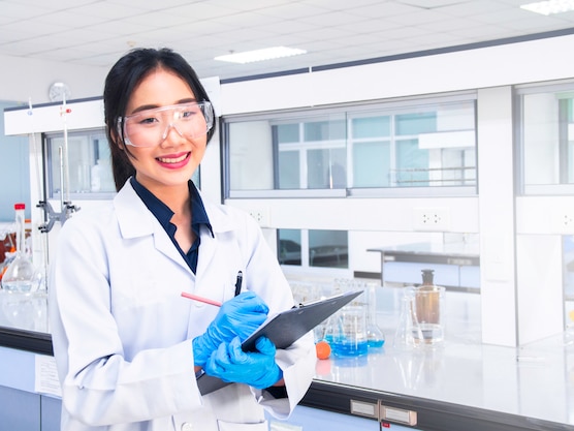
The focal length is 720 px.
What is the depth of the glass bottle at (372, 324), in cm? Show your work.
Edge pixels: (371, 283), (377, 349)
True size ~ 23.4 cm
Size in the image = sqrt((377 - 371)**2 + (349 - 283)**2) = 66 px
Depth = focal length * true size / size in the image = 720 * 23.4 / 66 = 255.3 cm
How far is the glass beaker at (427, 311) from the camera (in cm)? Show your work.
Edge pixels: (427, 285), (425, 344)
True size ~ 21.2 cm
Size in the image = sqrt((427 - 425)**2 + (344 - 285)**2) = 59 px
Depth = focal length * true size / size in the image = 720 * 21.2 / 59 = 258.7 cm
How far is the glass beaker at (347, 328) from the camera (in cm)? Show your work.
Edge pixels: (349, 304), (349, 357)
True size ~ 18.1 cm
Size in the image = 357 - 304 = 53 px
Depth = focal length * true size / size in the image = 720 * 18.1 / 53 = 245.9 cm
